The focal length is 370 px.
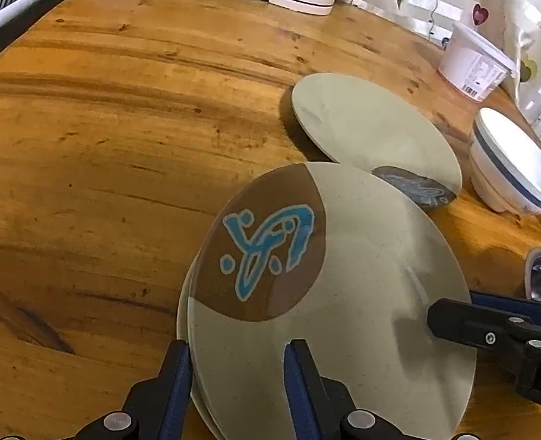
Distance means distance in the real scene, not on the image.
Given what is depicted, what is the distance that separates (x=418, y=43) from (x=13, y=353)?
2.351ft

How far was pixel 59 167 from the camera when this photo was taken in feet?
0.60

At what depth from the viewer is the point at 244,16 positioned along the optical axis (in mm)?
386

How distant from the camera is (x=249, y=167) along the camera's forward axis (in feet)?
0.74

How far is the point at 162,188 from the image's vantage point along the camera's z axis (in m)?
0.20

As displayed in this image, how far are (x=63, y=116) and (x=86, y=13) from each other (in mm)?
189

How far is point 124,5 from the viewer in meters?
0.34

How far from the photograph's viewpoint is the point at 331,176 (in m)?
0.18

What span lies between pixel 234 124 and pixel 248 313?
0.15 metres

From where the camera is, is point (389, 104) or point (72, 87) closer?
point (72, 87)

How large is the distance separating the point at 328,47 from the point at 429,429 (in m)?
0.39

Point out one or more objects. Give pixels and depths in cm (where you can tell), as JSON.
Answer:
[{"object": "matching deep plate", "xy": [362, 121], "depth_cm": 28.7}, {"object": "blue band", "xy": [511, 179]}, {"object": "round wooden table", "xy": [59, 157], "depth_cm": 18.7}]

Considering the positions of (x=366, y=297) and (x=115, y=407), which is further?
(x=366, y=297)

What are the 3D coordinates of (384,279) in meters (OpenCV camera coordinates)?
(0.058, 0.029, 0.178)

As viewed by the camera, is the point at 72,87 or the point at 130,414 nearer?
the point at 130,414

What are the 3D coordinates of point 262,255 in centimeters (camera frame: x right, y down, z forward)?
(-0.3, 1.5, 15.0)

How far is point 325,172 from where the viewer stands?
17.5cm

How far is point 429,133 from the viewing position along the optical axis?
30.2cm
